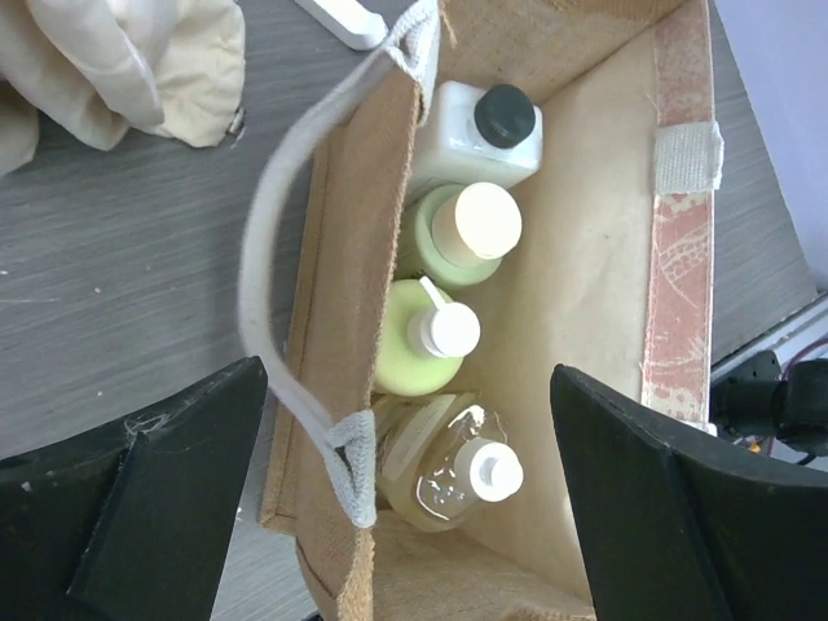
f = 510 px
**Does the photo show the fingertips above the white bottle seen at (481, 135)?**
nope

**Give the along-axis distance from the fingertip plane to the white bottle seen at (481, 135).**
0.19 m

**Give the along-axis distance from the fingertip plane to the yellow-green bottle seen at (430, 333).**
0.09 m

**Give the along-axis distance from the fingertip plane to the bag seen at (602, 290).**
0.11 m

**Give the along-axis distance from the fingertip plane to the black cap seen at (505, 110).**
0.20 m

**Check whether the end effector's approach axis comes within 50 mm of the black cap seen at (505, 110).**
nope

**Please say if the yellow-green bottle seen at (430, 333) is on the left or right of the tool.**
right

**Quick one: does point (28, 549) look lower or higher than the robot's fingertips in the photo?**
lower

